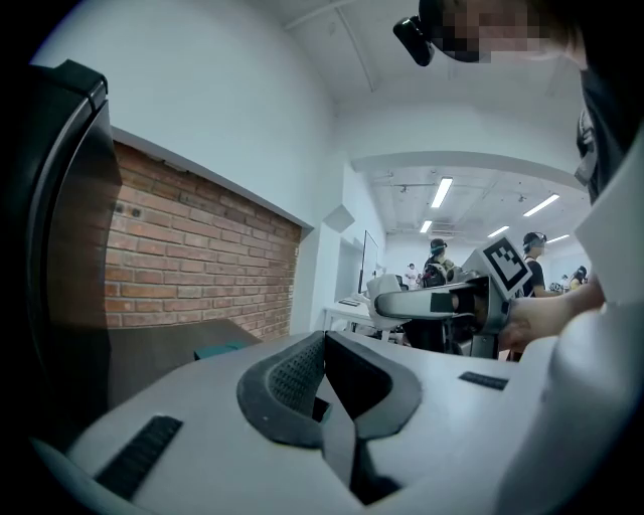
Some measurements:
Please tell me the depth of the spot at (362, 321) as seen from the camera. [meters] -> 1.139 m
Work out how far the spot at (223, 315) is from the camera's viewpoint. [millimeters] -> 712 mm
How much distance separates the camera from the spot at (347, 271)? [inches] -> 86.4 in
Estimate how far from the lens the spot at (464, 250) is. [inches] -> 153.6 in
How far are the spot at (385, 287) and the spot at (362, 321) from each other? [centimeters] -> 110.9 cm
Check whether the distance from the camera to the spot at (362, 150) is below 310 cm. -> yes
